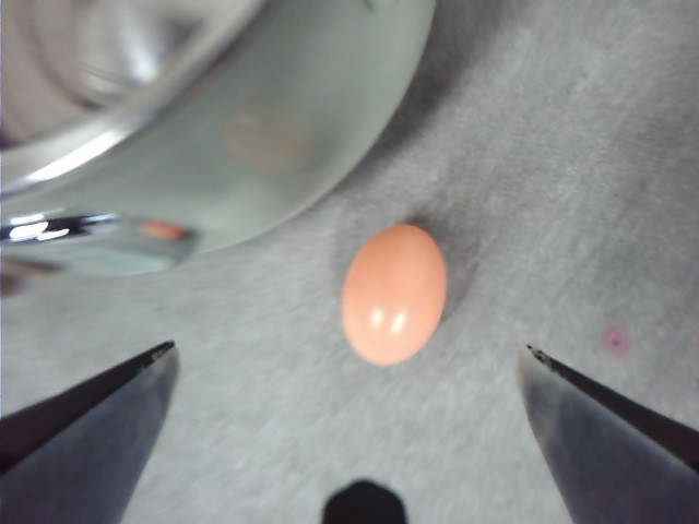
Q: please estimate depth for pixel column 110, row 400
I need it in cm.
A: 9.6 centimeters
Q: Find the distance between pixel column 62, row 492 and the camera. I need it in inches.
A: 3.3 inches
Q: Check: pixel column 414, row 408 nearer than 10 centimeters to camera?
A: no
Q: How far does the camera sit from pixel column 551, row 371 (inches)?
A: 4.6 inches
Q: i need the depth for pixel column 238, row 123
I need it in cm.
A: 13.2 centimeters
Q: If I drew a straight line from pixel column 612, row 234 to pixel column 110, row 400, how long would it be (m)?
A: 0.202 meters
